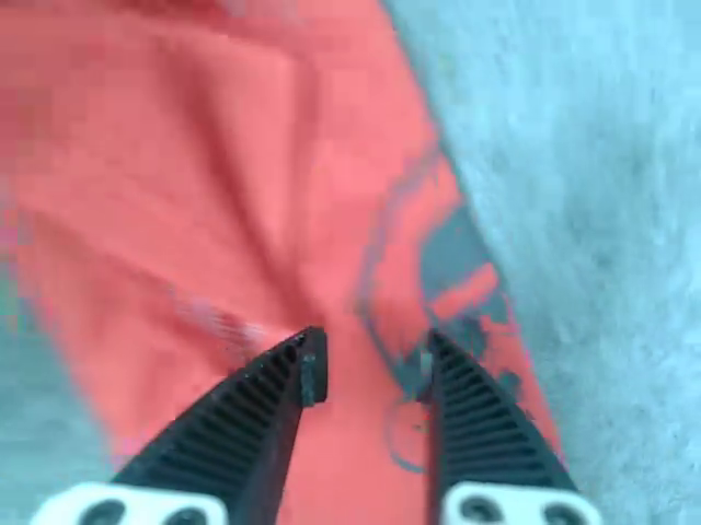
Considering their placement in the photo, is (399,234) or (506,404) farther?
(399,234)

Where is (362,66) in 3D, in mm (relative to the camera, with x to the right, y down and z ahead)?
(0, -58, 144)

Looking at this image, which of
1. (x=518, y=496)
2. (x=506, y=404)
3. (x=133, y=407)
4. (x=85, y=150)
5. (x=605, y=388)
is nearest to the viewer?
(x=518, y=496)

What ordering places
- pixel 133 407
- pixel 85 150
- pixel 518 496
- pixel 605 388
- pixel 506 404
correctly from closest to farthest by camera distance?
pixel 518 496
pixel 506 404
pixel 85 150
pixel 133 407
pixel 605 388

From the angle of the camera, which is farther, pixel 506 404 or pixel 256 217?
pixel 256 217

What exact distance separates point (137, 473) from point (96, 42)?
0.115m

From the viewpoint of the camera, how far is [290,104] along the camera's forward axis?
0.145 m

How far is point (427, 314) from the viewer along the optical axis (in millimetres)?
167

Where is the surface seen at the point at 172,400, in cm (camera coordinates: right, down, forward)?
(-6.2, 4.5, 16.1)

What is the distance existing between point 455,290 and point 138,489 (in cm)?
11.5

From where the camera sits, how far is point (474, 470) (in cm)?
8.3

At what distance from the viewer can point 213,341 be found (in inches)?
6.24

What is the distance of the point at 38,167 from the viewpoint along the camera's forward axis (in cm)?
14.1

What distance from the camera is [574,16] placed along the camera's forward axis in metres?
0.149

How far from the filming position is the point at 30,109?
13.7 cm

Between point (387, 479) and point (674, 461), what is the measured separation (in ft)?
0.382

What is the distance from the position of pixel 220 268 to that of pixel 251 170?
3.2 cm

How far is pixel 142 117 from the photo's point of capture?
141 millimetres

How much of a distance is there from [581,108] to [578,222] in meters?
0.037

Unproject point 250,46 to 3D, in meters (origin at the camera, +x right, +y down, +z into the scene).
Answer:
(-0.031, -0.061, 0.139)

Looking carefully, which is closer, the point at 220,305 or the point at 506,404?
the point at 506,404

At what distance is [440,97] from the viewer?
15.0cm
